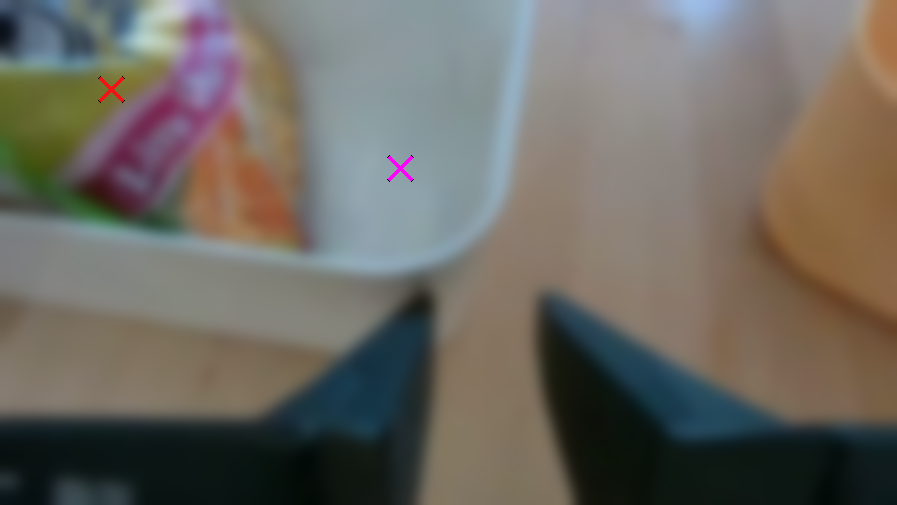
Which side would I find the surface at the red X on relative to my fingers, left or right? left
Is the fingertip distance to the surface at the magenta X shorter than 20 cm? yes
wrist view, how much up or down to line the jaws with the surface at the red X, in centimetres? up: 4.3 cm
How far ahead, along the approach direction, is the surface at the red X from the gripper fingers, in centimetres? 3.0 cm
